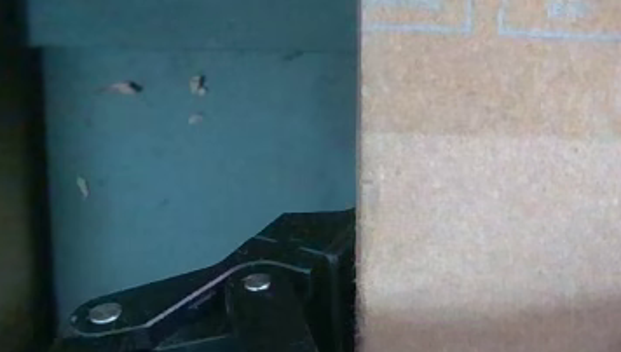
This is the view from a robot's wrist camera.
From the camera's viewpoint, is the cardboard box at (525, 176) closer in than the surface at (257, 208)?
Yes
